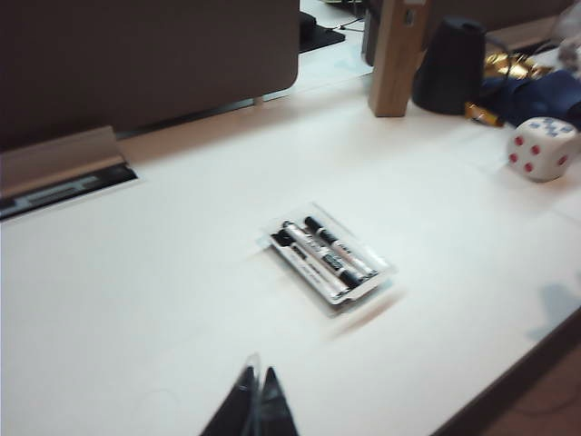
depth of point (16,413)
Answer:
40.1 cm
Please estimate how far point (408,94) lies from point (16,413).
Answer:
81.8 cm
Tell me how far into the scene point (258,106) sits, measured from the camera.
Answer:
91.0 cm
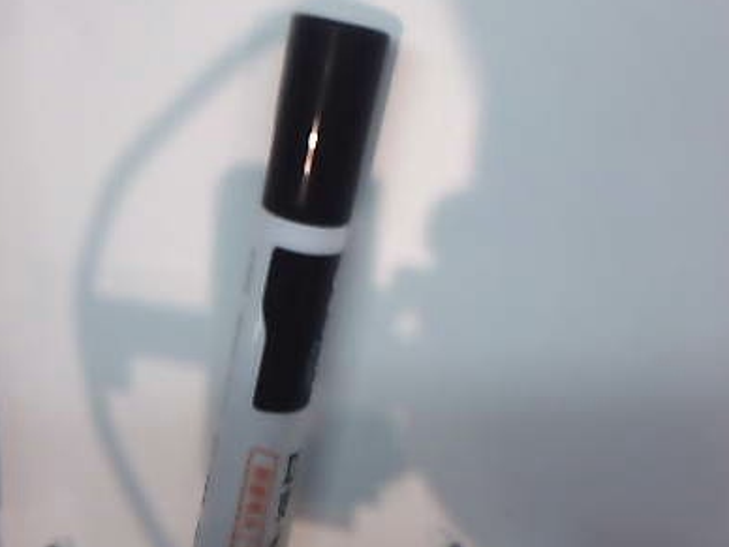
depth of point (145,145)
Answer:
15.1 cm
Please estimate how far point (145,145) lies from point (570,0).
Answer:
7.6 cm
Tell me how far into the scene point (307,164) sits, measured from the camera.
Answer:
13.0 cm
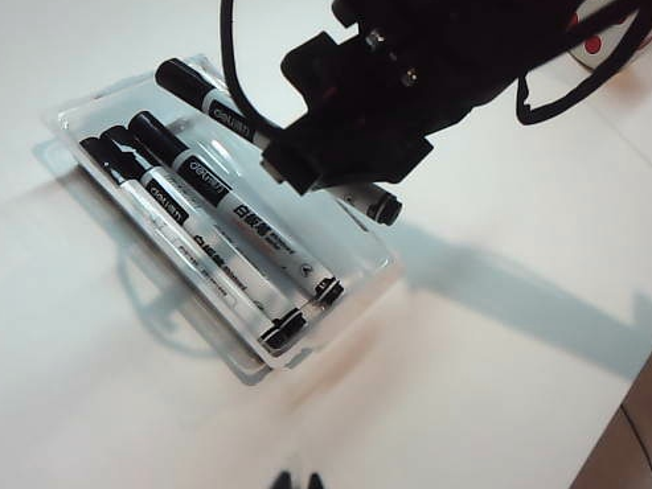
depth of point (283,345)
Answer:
29.4 cm
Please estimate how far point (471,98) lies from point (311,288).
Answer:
14.8 cm
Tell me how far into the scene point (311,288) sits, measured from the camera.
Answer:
31.8 cm
